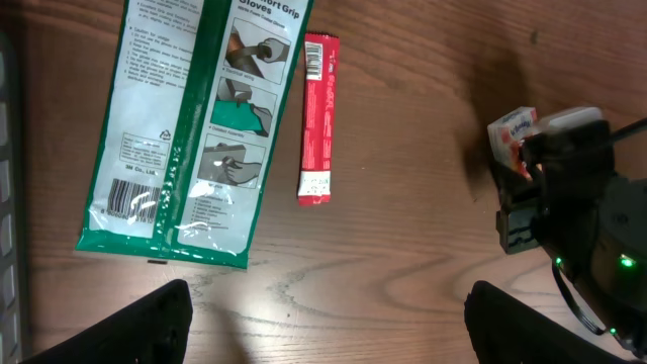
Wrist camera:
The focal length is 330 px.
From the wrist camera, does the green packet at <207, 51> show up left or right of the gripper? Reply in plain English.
Relative to my fingers, the green packet at <207, 51> is on my left.

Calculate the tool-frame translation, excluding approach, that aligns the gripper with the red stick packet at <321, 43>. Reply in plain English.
To center the red stick packet at <321, 43> on the tool axis, the gripper moves 0.4 centimeters left and 5.5 centimeters up.

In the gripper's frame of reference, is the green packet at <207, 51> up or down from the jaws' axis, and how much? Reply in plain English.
The up/down offset of the green packet at <207, 51> from the tool axis, in the tool frame, is 5.2 centimeters up.

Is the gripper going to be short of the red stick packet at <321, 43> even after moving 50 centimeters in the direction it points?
nope

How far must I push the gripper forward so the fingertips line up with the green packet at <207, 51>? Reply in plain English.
Along where the gripper points, the separation between its tips and the green packet at <207, 51> is 20.7 centimeters.

